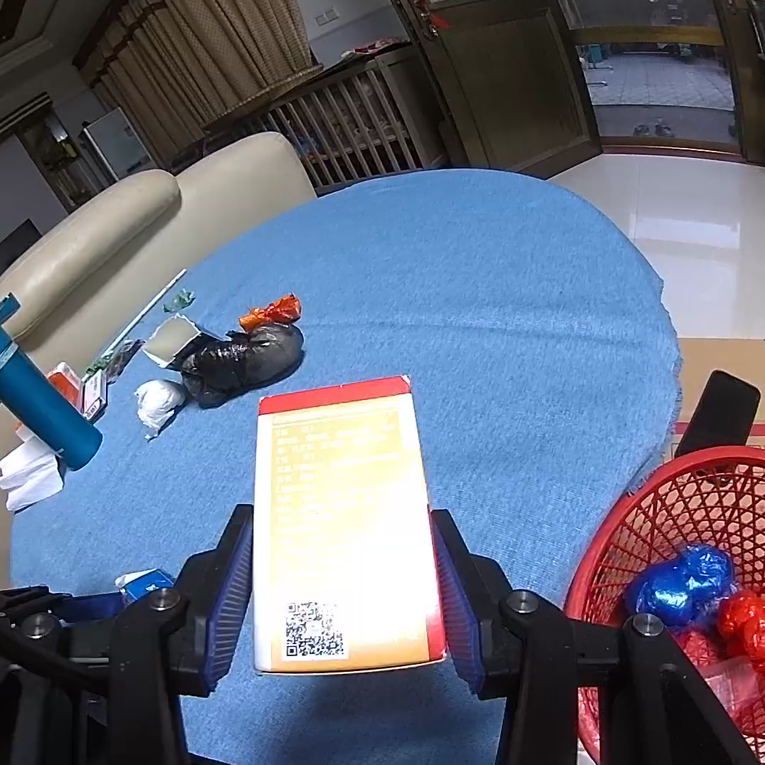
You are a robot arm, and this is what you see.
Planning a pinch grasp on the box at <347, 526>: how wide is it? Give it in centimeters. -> 4.6 centimeters
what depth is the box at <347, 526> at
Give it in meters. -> 0.109 meters
